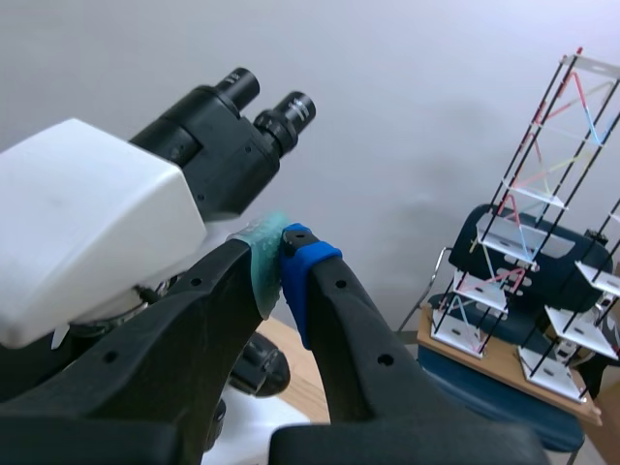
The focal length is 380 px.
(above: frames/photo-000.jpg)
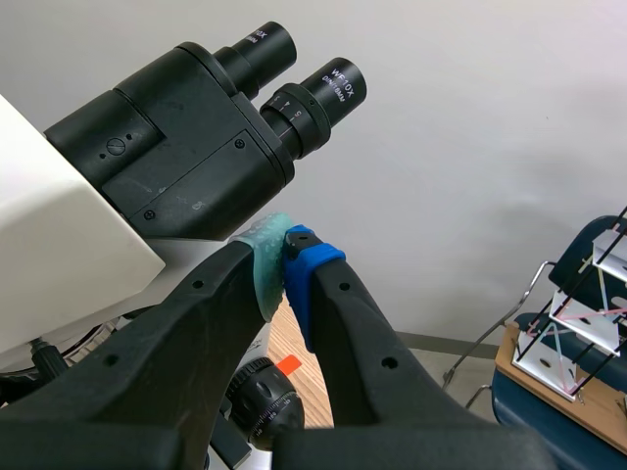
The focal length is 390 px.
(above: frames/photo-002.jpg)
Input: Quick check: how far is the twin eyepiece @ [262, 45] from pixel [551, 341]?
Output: about 117.7 cm
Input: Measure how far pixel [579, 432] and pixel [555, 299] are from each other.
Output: about 31.7 cm
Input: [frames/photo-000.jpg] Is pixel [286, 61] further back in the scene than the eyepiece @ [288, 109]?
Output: yep
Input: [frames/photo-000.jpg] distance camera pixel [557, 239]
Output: about 116.3 cm
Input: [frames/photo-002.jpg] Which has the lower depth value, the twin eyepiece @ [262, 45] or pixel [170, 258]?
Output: pixel [170, 258]
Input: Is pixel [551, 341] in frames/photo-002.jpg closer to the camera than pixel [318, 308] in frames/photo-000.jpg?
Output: nope
